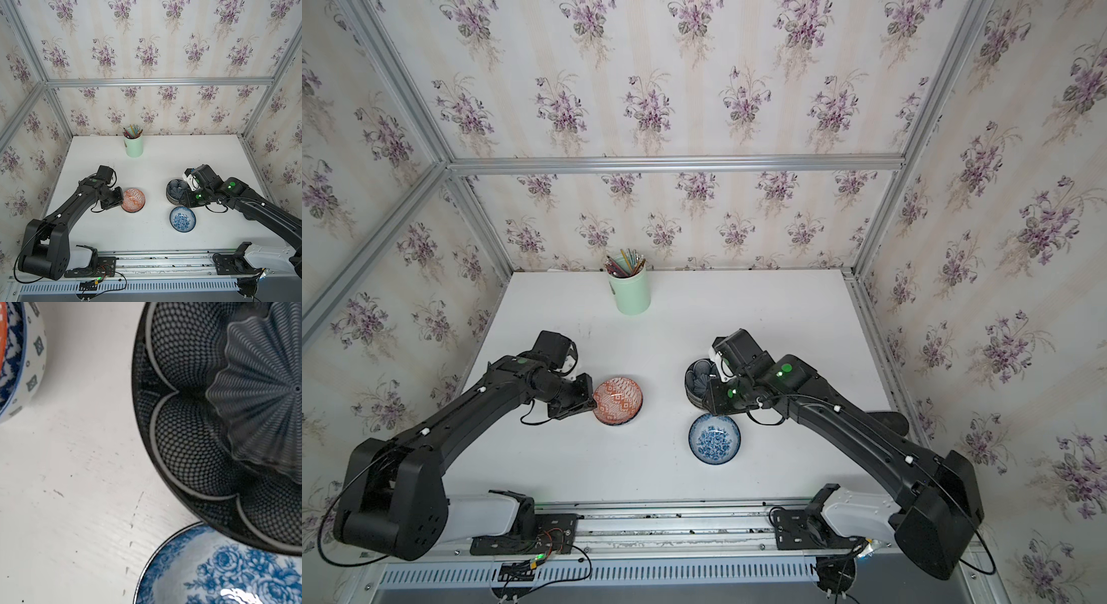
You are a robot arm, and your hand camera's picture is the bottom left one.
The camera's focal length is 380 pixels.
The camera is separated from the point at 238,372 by 169 mm.
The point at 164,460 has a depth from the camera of 140 mm.
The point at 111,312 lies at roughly 266 mm from the camera.
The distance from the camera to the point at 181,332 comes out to 153 mm.
